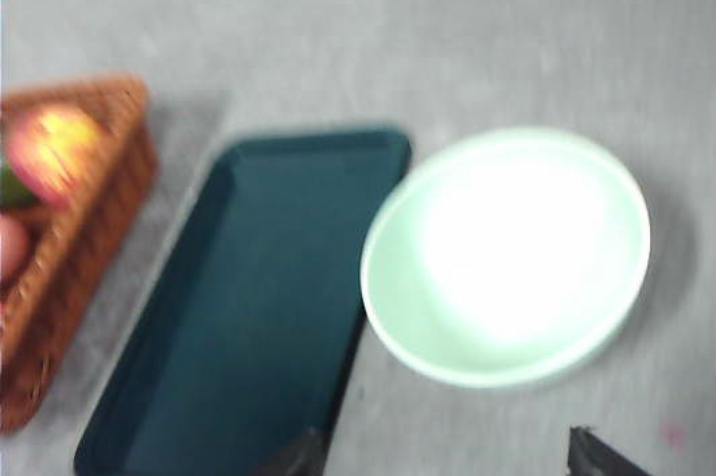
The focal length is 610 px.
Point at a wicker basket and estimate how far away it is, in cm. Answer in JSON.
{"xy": [78, 237], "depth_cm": 40.5}
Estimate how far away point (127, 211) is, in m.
0.450
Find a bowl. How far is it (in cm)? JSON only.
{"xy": [506, 250], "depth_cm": 34.7}
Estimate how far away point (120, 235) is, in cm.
44.8
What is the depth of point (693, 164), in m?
0.332
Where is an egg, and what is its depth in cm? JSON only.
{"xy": [14, 234], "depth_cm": 45.4}
